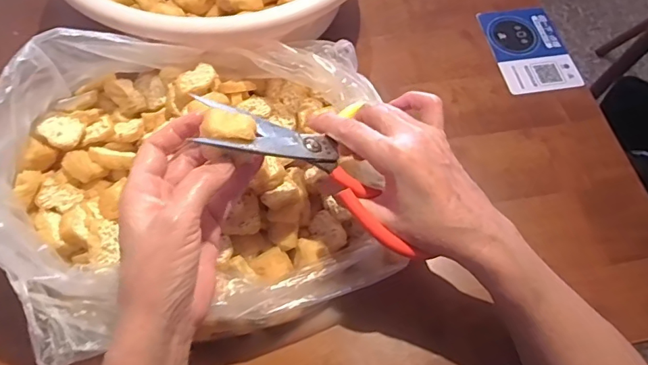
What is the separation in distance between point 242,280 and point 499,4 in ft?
1.583

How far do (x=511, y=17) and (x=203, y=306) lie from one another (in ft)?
1.652

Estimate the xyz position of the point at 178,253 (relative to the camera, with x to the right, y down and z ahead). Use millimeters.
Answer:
(-82, 40, 272)

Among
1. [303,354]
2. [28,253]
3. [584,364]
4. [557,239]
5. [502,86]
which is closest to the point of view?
[28,253]

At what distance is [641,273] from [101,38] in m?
0.496

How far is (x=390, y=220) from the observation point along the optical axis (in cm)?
33.0

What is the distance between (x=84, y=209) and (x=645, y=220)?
491 mm

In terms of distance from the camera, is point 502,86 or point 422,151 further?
point 502,86

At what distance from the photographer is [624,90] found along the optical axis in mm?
1150

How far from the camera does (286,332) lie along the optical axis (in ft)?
1.329

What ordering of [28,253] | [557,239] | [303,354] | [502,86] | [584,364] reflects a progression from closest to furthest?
1. [28,253]
2. [584,364]
3. [303,354]
4. [557,239]
5. [502,86]

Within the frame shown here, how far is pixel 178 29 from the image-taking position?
1.287 feet

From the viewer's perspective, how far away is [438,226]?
0.319 meters

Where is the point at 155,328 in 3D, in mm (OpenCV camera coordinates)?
(-93, 80, 269)

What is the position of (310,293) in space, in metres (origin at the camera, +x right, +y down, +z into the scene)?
(-0.010, 0.083, 0.366)

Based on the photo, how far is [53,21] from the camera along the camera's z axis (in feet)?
1.776

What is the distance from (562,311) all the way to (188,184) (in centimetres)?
26.6

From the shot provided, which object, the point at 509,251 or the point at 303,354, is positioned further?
the point at 303,354

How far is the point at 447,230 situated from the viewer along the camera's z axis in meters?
0.319

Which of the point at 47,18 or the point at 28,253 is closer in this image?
the point at 28,253

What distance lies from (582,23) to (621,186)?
4.951ft

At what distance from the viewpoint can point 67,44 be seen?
34.8cm

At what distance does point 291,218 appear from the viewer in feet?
1.275
